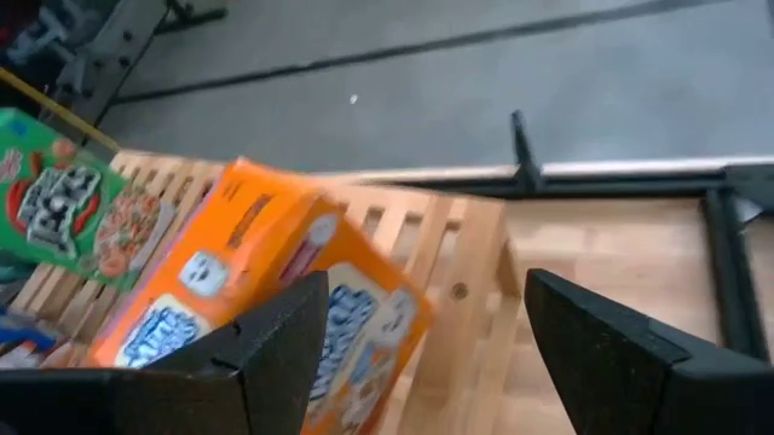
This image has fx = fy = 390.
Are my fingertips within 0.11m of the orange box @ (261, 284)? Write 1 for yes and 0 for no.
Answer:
1
